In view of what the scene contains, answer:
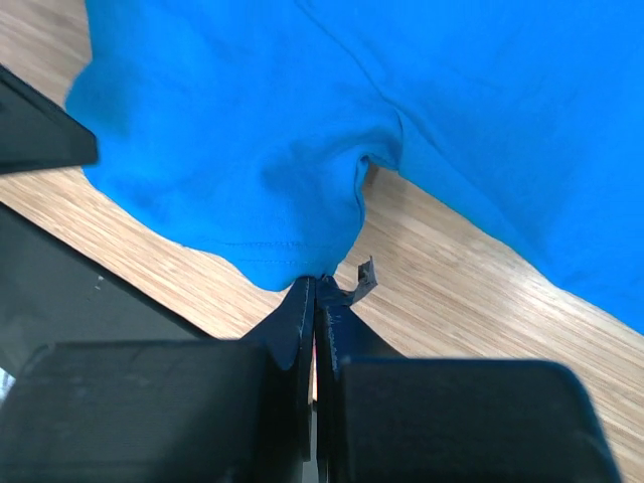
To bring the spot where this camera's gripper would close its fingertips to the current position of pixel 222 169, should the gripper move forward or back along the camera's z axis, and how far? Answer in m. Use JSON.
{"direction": "forward", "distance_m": 0.030}

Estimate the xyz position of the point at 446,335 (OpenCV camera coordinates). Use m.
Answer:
(0.054, 0.042, 0.174)

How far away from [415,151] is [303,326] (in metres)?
0.09

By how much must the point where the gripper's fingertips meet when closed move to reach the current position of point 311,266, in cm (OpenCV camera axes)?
(-0.2, -0.9, -0.4)

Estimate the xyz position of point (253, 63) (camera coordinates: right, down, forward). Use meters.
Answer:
(-0.031, -0.077, 0.171)

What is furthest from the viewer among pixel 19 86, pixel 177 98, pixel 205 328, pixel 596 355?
pixel 205 328

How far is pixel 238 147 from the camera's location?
0.584 ft

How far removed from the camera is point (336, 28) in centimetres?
16.1

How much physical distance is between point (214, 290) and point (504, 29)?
0.17 metres

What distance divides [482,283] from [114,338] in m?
0.20

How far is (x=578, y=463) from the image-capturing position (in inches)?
1.14

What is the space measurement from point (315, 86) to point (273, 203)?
5.5cm

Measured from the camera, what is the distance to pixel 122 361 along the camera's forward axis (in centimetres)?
3.4

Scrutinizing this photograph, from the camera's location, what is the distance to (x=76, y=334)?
234mm

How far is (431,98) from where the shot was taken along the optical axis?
0.510 feet

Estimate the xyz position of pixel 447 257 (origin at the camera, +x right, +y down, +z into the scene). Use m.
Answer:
(0.053, 0.007, 0.167)

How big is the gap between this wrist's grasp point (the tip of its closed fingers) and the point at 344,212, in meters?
0.03

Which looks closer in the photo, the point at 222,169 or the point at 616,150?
the point at 616,150

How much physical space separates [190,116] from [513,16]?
0.14 m

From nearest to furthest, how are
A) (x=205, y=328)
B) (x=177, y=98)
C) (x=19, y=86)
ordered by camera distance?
1. (x=19, y=86)
2. (x=177, y=98)
3. (x=205, y=328)

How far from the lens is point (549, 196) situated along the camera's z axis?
5.91 inches

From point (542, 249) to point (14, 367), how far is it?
0.31m

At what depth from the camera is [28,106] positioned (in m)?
0.14

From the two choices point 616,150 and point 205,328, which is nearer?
point 616,150

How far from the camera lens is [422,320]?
0.18 m

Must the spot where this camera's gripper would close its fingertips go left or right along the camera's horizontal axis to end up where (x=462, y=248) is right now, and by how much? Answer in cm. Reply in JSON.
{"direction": "right", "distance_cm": 6.1}
